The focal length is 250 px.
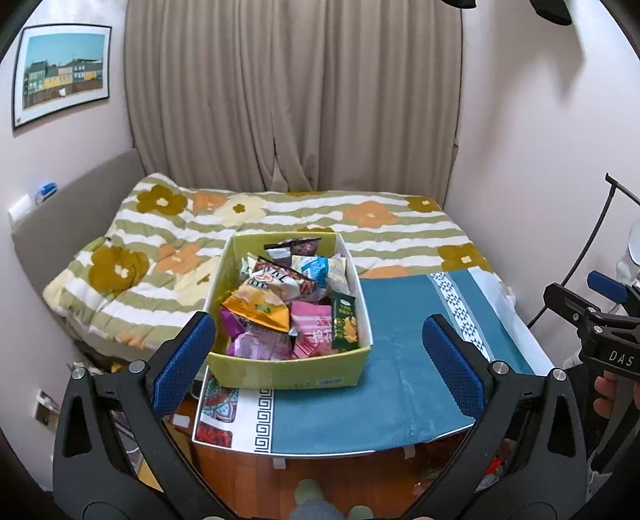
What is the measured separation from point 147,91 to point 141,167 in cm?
51.0

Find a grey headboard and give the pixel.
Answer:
(68, 224)

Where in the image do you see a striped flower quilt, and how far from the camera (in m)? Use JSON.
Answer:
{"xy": [304, 216], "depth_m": 1.228}

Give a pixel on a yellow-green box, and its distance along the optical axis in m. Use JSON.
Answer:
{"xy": [288, 370], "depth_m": 0.307}

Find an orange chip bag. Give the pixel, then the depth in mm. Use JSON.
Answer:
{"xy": [258, 310], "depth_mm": 327}

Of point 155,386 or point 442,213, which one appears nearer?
point 155,386

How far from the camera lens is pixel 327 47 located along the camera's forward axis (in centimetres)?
105.2

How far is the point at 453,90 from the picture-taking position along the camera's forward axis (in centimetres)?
114.9

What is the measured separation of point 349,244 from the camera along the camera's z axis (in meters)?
1.04

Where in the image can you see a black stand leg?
[589,244]

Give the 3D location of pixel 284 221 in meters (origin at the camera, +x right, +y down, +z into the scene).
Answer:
(-0.175, -0.132, 1.190)

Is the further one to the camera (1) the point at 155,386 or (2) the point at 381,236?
(2) the point at 381,236

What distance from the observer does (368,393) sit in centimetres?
35.4

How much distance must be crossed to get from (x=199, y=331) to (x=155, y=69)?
5.585ft

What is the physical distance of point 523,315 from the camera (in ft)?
2.60

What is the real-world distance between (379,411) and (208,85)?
1.64 meters

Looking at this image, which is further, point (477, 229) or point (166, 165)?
point (166, 165)

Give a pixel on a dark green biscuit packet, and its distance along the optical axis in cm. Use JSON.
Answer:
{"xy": [344, 326], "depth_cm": 35.7}

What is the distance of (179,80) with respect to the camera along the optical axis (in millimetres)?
1034

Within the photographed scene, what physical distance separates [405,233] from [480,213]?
50.9cm

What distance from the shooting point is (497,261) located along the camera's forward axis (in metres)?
1.01

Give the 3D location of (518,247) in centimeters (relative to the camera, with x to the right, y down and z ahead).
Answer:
(90.5, -0.5, 86.4)

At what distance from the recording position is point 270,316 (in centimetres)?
32.3
